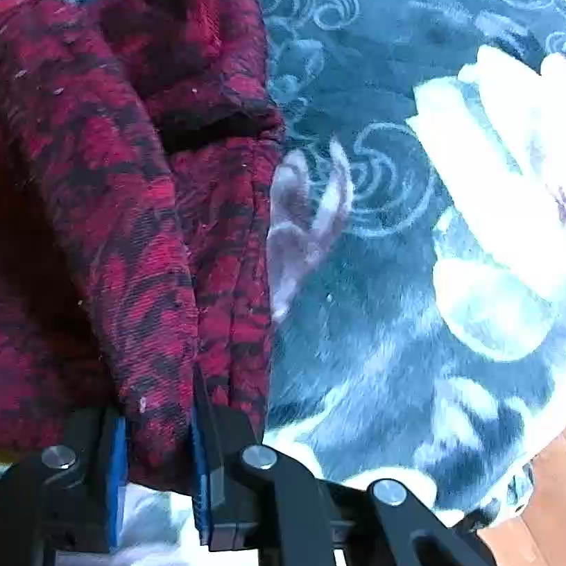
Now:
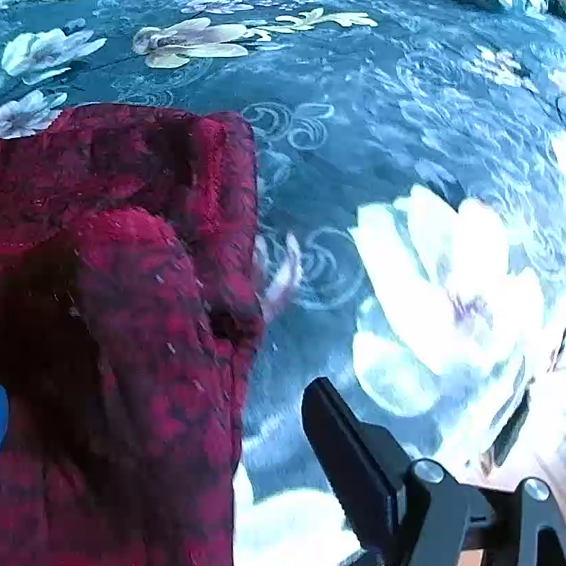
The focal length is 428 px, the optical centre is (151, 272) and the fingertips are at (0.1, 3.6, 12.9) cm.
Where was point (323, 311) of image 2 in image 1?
[388, 239]
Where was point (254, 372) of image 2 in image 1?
[307, 332]
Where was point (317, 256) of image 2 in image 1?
[370, 164]
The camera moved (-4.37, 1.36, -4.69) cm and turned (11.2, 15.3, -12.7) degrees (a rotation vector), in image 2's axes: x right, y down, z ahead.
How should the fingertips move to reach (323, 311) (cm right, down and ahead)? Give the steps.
Match in image 1: (388, 239)
Lens distortion: too large to triangulate
Estimated depth ≈ 22.0 cm
Right of the camera ≈ 9.4 cm
Down from the camera ≈ 2.2 cm
From the fingertips = (right, down, depth) - fingertips = (9.4, 2.2, 22.0) - (0.1, 3.6, 12.9) = (9.3, -1.4, 9.1) cm
Would closing now pinch that exact spot? no
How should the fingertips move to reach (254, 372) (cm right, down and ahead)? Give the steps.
Match in image 1: (307, 332)
Lens distortion: small
Without the rotation = (307, 332) rotated by (-11.2, -15.3, 12.7) degrees = (166, 436)
Disparity in x = 166 - 254 = -88 px
Pixels from centre = 166 - 151 = 15 px
Depth = (focal length × move right - pixels from centre × move ahead) / disparity = (428 × (-4.37) - 15 × (-4.69)) / (-88) = (-1870.36 - (-70.35)) / (-88) = -1800.01 / (-88) = 20.5 cm
Right of the camera ≈ 5.1 cm
Down from the camera ≈ 5.0 cm
From the fingertips = (right, down, depth) - fingertips = (5.1, 5.0, 20.5) - (0.1, 3.6, 12.9) = (5.0, 1.4, 7.6) cm
Would closing now pinch that exact spot? no
